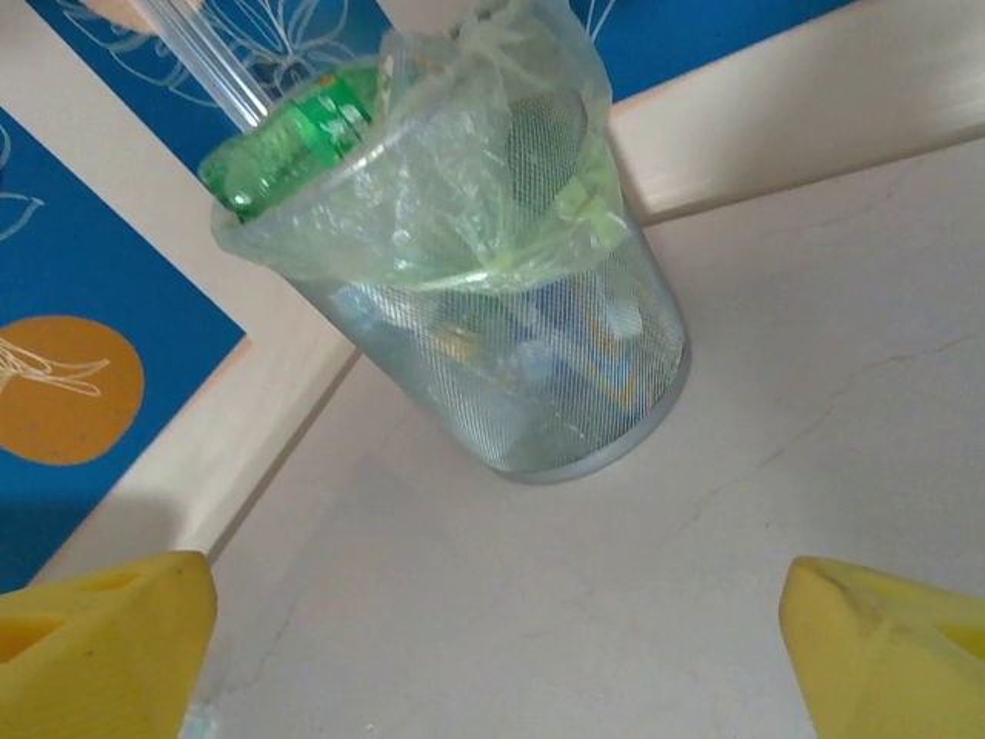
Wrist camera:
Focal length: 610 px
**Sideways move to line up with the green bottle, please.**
left: 10.8 cm

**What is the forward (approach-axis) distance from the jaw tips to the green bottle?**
roughly 30.3 cm

